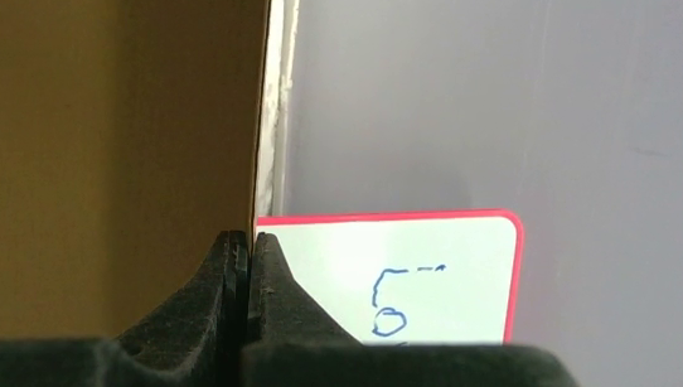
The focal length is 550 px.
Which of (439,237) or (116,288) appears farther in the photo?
(439,237)

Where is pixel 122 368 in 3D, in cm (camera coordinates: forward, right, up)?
(3.7, -1.5, -1.2)

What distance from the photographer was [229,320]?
3.34 inches

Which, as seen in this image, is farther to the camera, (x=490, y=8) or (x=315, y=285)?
(x=490, y=8)

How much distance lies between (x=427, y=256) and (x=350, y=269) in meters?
0.066

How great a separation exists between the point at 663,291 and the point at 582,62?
0.197 metres

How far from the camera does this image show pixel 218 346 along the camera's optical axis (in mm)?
73

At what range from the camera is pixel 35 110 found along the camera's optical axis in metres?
0.194

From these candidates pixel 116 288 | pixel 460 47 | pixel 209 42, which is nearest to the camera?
pixel 209 42

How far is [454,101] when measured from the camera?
52.2cm

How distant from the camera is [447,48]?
0.516m

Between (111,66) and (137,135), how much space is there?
27 millimetres

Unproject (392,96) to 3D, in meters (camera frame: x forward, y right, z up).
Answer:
(0.546, 0.048, 0.096)

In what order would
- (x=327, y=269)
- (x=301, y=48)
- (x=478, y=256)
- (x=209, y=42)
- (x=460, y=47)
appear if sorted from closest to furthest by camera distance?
(x=209, y=42)
(x=327, y=269)
(x=478, y=256)
(x=460, y=47)
(x=301, y=48)

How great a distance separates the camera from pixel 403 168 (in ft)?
1.821

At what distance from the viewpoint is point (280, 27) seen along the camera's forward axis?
21.91 inches

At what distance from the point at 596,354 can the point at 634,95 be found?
22.5 centimetres

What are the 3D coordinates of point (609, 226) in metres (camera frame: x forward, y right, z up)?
(0.487, 0.221, -0.027)

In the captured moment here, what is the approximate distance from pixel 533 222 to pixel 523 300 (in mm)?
75

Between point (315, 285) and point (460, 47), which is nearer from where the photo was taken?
point (315, 285)

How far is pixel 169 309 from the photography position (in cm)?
8.8

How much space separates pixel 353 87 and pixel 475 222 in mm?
189

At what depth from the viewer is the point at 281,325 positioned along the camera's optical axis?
8.2cm
